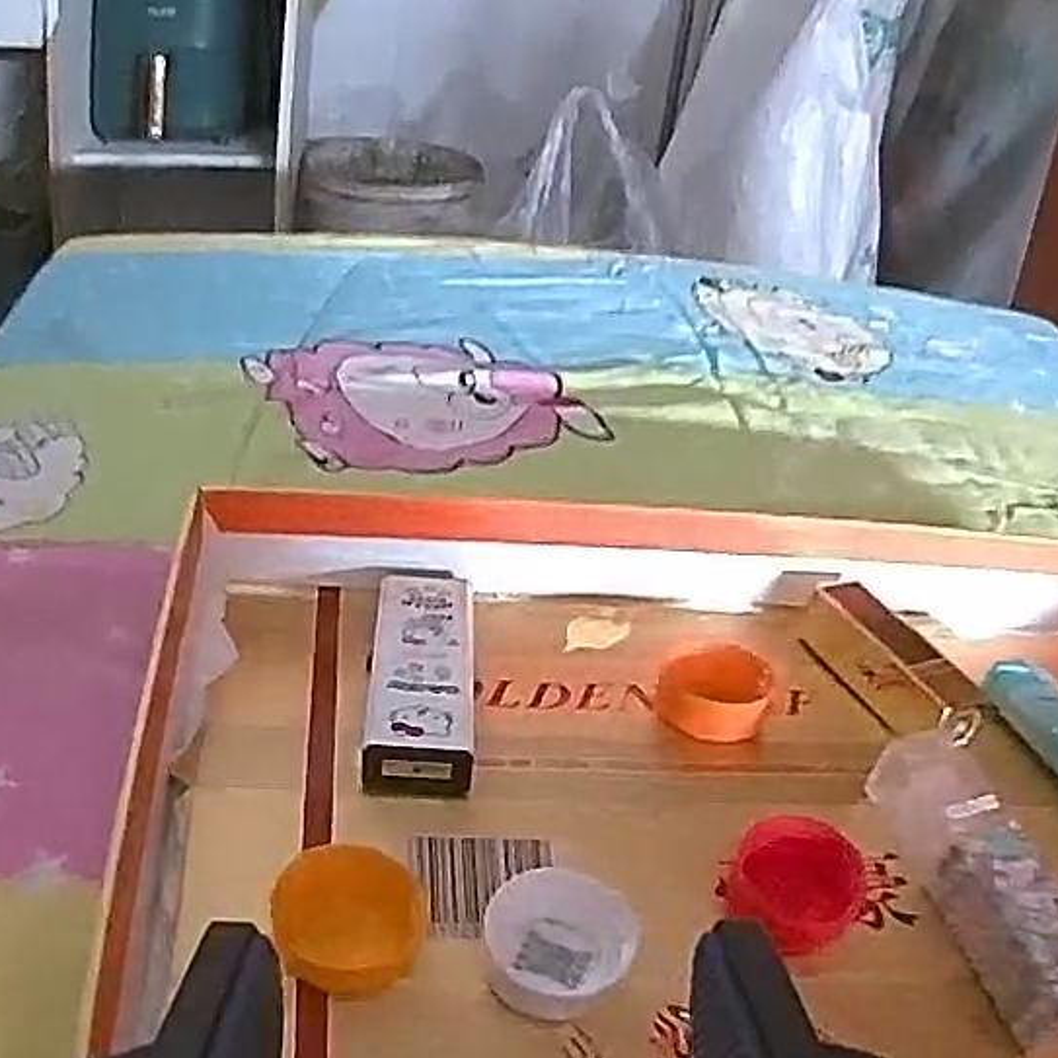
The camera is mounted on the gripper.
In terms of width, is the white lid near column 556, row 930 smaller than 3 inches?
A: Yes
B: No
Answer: A
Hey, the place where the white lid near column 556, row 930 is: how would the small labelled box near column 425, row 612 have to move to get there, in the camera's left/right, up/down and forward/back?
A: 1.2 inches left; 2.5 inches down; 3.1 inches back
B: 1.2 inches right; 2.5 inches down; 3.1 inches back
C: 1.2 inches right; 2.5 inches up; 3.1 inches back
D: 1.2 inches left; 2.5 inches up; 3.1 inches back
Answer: B
